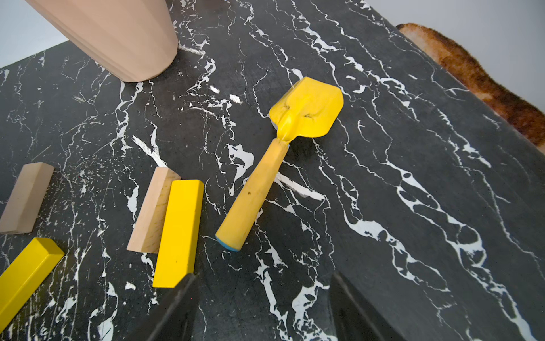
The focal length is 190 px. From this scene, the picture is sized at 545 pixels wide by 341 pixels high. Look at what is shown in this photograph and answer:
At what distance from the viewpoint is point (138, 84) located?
0.278 meters

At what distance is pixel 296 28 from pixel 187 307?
0.327 meters

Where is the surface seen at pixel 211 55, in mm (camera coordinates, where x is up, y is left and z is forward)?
(161, 79, 280)

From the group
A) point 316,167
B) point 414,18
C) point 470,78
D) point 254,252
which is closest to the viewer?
point 254,252

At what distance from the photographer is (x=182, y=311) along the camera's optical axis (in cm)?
7.1

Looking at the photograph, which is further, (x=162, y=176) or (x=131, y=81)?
(x=131, y=81)

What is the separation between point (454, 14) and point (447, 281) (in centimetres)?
29.6

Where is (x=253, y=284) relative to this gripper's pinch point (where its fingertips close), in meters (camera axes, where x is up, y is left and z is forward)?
(-0.040, 0.010, 0.071)

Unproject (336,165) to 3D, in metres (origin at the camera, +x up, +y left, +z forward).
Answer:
(0.006, -0.073, 0.195)

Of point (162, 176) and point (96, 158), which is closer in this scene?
point (162, 176)

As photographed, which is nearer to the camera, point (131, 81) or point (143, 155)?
point (143, 155)

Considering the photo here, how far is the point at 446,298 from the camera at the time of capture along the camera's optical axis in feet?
0.480

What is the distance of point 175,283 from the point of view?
0.160m

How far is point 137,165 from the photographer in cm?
22.7

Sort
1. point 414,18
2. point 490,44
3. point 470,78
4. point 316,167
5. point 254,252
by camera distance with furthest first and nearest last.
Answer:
point 414,18, point 470,78, point 490,44, point 316,167, point 254,252

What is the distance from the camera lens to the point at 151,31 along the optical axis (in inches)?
9.15

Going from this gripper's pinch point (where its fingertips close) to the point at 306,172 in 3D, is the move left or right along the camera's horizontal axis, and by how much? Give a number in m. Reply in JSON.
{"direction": "right", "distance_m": 0.042}

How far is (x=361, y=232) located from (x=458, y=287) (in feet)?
0.251

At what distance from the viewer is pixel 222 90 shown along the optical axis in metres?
0.252

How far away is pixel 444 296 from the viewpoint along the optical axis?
5.79 inches

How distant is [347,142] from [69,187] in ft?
1.069

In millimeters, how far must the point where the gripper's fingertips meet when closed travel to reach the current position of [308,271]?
84

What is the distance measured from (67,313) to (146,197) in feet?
0.398

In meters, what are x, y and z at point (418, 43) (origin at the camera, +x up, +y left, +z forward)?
(0.180, -0.231, 0.285)

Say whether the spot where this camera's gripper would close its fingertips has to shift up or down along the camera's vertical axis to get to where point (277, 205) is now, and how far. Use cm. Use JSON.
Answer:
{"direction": "up", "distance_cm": 2.1}

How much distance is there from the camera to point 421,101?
20.9 centimetres

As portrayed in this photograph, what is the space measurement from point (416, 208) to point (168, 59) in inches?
13.42
